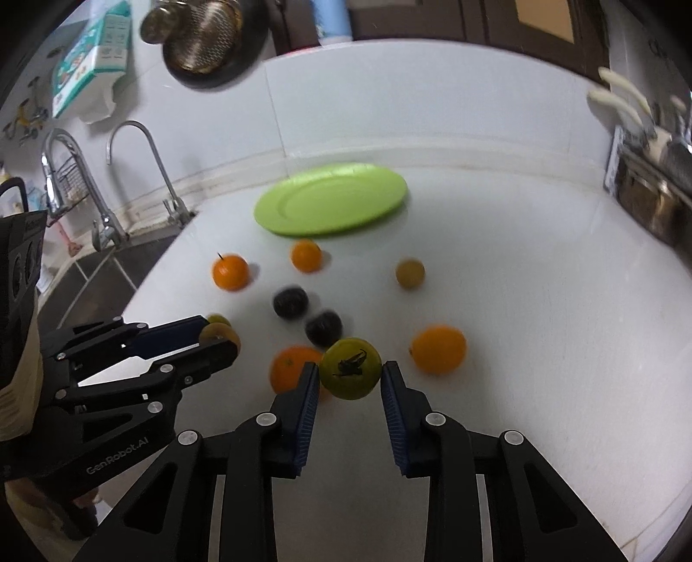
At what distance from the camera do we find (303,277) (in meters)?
0.264

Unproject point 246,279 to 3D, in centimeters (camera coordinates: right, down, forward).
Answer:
(-10.8, -1.9, 26.4)

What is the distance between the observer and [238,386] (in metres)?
0.188

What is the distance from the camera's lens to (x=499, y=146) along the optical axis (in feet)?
1.244

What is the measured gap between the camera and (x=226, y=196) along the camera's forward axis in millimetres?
482

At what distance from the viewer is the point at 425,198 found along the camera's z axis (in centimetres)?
34.8

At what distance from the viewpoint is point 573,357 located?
0.516ft

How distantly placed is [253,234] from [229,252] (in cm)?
4.4

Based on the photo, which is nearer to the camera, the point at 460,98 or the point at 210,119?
the point at 460,98

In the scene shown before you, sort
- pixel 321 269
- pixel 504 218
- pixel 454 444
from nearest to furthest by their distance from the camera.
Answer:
pixel 454 444 → pixel 321 269 → pixel 504 218

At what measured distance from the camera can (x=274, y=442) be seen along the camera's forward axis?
69mm

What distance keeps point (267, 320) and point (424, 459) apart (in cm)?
19.6

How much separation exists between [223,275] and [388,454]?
21.8 cm

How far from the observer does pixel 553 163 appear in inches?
14.38

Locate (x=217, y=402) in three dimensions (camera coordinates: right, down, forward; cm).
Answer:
(-10.3, 8.2, 17.9)

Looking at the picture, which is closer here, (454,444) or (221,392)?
(454,444)

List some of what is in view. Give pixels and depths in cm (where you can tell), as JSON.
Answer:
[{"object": "green fruit", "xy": [350, 368], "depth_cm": 11.2}, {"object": "tap", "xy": [159, 164], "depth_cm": 35.9}, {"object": "colander", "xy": [203, 39]}]

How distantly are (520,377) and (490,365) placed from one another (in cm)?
2.7
